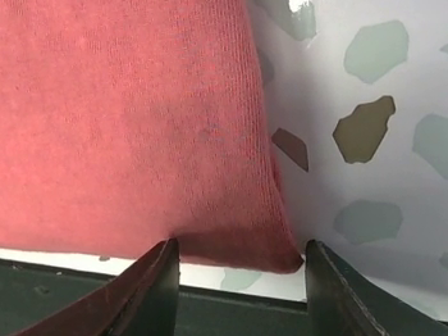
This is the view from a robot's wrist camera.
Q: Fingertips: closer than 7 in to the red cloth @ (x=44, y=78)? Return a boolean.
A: True
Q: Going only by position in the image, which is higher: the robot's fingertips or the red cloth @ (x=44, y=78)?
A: The red cloth @ (x=44, y=78)
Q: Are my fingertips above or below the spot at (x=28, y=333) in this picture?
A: Above
